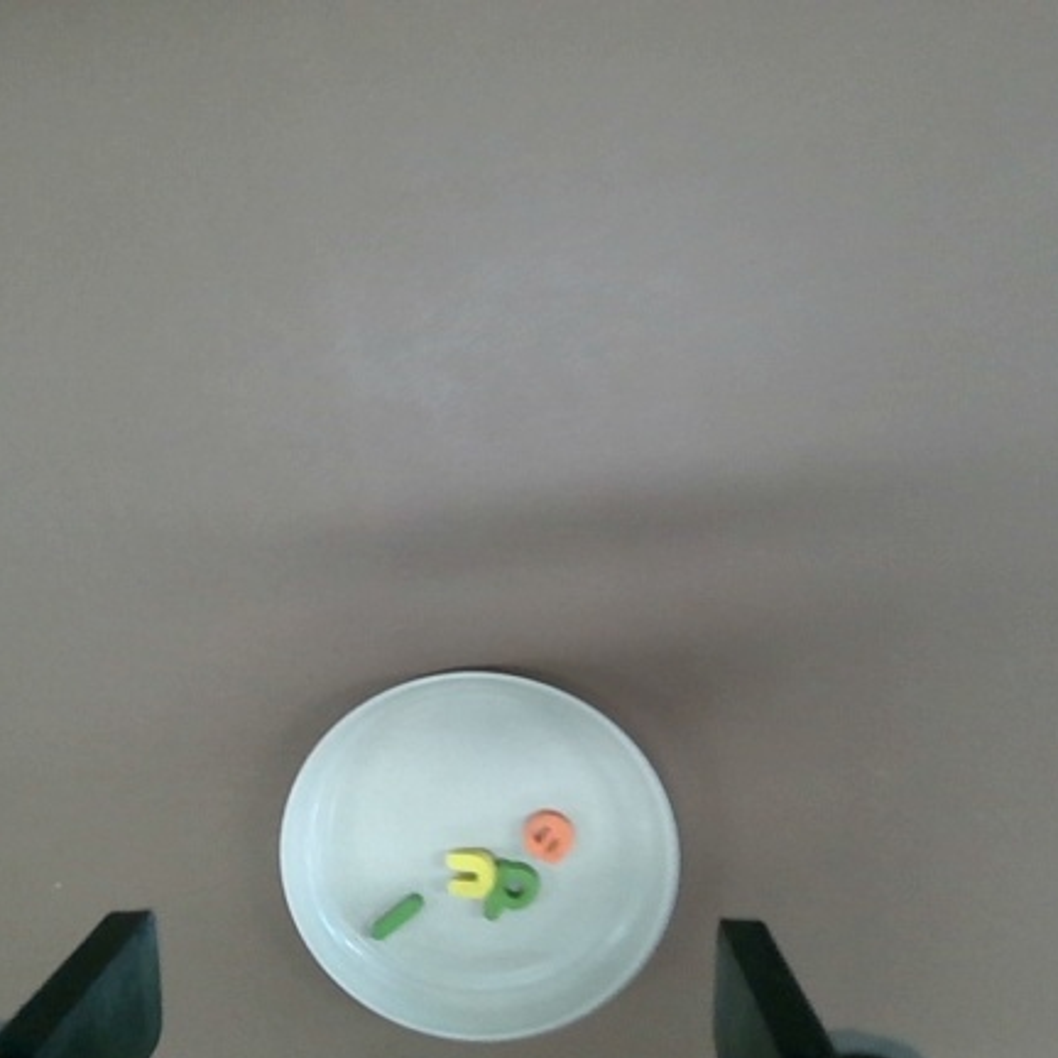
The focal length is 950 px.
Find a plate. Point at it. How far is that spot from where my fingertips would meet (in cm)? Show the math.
Where the fingertips would meet: at (445, 936), depth ≈ 16.4 cm
Plate: at (439, 765), depth ≈ 48.6 cm
Forward = object depth - fingertip depth = 48.6 - 16.4 = 32.2 cm
Right of the fingertips ≈ -2.4 cm
Down from the fingertips ≈ 2.9 cm
Distance = √(forward² + right² + down²) = √(32.2² + (-2.4)² + 2.9²) = 32.4 cm
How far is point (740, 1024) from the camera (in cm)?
13.1
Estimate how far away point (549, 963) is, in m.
0.498
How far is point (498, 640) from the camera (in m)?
0.478
